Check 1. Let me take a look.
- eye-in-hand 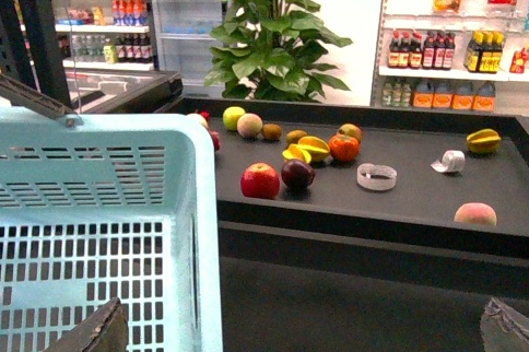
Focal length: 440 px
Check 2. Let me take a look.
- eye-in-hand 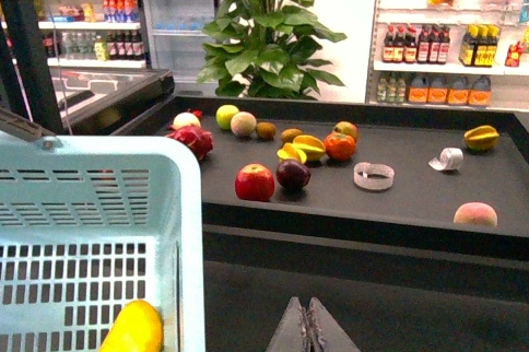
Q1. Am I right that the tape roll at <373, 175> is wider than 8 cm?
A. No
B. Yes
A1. B

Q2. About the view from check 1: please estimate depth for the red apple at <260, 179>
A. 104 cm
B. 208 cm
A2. A

